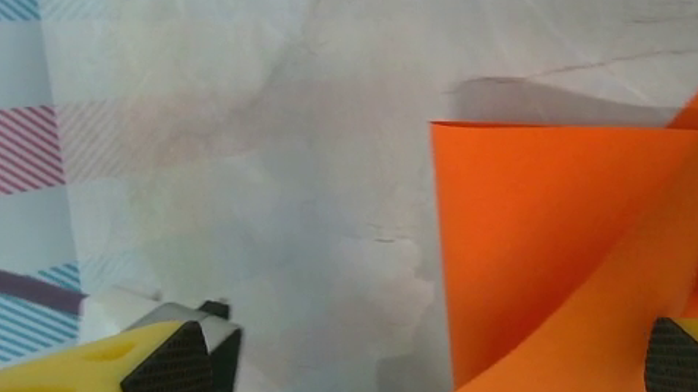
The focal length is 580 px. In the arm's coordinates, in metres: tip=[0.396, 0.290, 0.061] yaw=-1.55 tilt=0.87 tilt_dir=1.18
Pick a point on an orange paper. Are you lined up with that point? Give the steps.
Orange paper: pixel (581, 233)
Spot straight below the gripper: (587, 269)
Offset right in the picture ≈ -0.002 m
Offset up in the picture ≈ 0.008 m
Picture right, in the arm's axes = (cos(yaw), sin(yaw)) = (cos(-1.55), sin(-1.55)) = (0.021, -1.000)
Picture up, in the arm's axes = (-sin(yaw), cos(yaw)) = (1.000, 0.021)
Move = offset right · picture right + offset up · picture up = -0.002 · (0.021, -1.000) + 0.008 · (1.000, 0.021) = (0.008, 0.002) m
New position = tip + move = (0.396, 0.290) + (0.008, 0.002) = (0.404, 0.292) m
Length of the move = √(0.008² + 0.002²) = 0.008 m
Lined up (within 0.02 m)? 0.008 < 0.02, so yes
